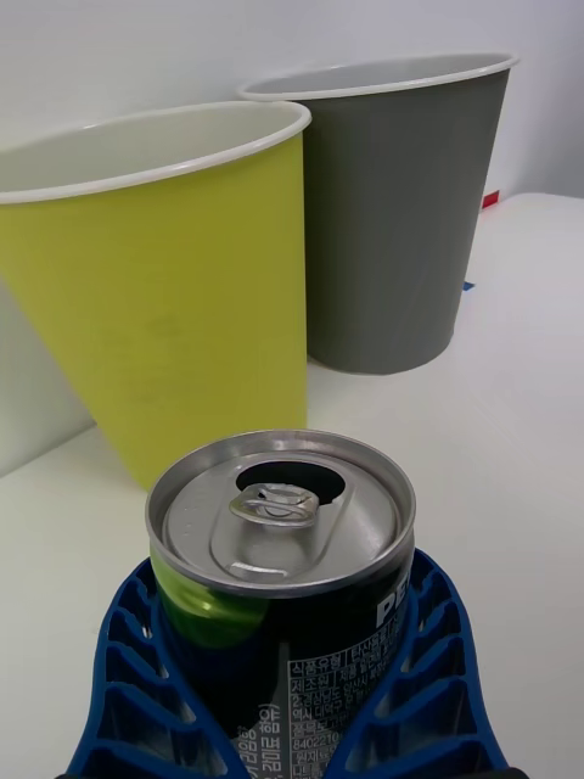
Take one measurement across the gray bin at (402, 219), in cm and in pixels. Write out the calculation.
Physical span ≈ 29.8 cm
Edges: (375, 64), (418, 366)
Apparent span = √((418 - 375)² + (366 - 64)²) = 305 px
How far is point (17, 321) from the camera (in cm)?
36.9
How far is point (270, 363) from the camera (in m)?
0.31
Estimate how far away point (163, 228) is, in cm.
21.9
